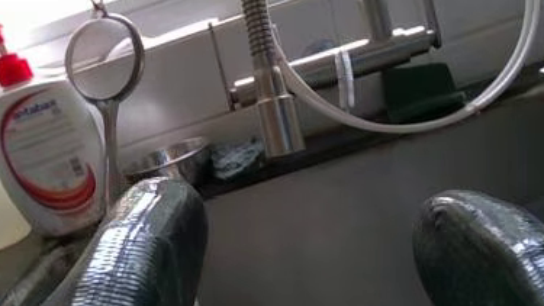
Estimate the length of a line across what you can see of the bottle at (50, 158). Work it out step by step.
Real size ≈ 15.8 cm
Edge pixels: (19, 57), (73, 232)
Size in pixels = √((73 - 19)² + (232 - 57)²) = 183 px
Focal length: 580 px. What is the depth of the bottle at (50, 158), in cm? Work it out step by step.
Depth = focal length × real size / size in pixels = 580 × 15.8 / 183 = 50.1 cm
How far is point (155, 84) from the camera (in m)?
0.55
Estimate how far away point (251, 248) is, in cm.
52.5
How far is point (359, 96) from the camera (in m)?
0.53
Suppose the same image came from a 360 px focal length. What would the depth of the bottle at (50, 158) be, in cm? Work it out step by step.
Depth = focal length × real size / size in pixels = 360 × 15.8 / 183 = 31.1 cm
